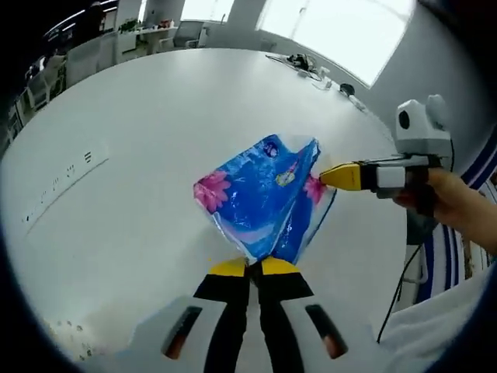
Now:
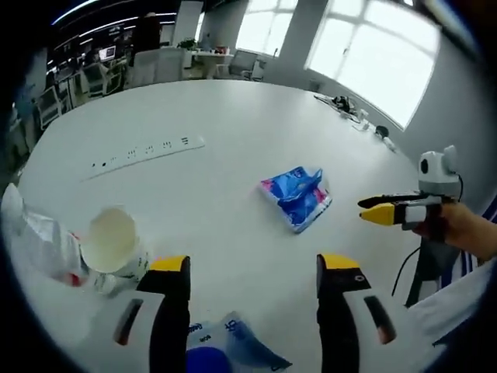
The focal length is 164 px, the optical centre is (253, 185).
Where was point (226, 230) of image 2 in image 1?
[145, 296]
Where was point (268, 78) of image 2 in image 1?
[213, 44]
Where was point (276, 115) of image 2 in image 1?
[211, 83]
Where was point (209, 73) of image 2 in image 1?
[153, 51]
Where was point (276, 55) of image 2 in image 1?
[224, 20]
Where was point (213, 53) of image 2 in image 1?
[156, 28]
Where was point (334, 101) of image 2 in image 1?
[289, 59]
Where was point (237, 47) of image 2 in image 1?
[182, 19]
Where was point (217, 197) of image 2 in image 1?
[123, 247]
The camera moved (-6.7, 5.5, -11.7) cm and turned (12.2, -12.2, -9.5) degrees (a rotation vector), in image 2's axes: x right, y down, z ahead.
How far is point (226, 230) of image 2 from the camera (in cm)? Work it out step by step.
In image 1: (145, 296)
Lens distortion: too large to triangulate
Depth by eye: about 22.5 cm
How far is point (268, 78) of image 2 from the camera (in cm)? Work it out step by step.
In image 1: (213, 44)
Lens distortion: too large to triangulate
Depth by eye: about 263.3 cm
